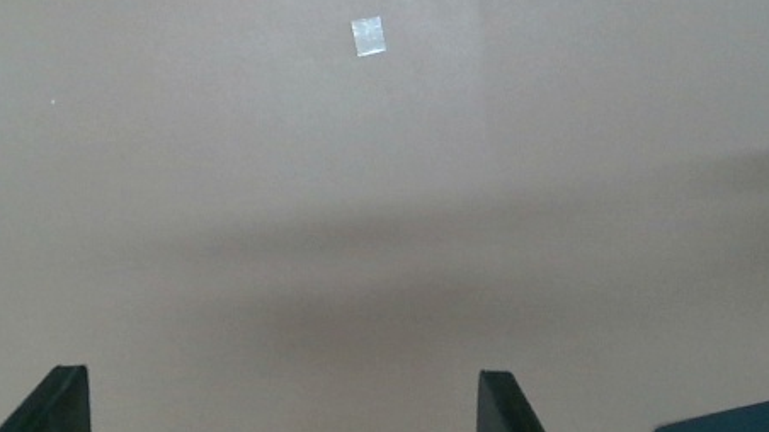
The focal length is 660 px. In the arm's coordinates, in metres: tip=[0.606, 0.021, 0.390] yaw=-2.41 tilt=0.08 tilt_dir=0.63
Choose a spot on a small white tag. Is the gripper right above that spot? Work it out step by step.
Small white tag: at (368, 34)
Spot straight below the gripper: (352, 170)
Gap right in the picture ≈ 0.015 m
Gap up in the picture ≈ 0.114 m
Picture right, in the arm's axes = (cos(yaw), sin(yaw)) = (cos(-2.41), sin(-2.41)) = (-0.744, -0.668)
Picture up, in the arm's axes = (-sin(yaw), cos(yaw)) = (0.668, -0.744)
Move = gap right * picture right + gap up * picture up = 0.015 * (-0.744, -0.668) + 0.114 * (0.668, -0.744) = (0.065, -0.095) m
Goal = tip + move = (0.606, 0.021) + (0.065, -0.095) = (0.671, -0.074) m
Distance to move = sqrt(0.065^2 + (-0.095)^2) = 0.115 m
Lined up (within 0.02 m)? 0.115 >= 0.02, so no
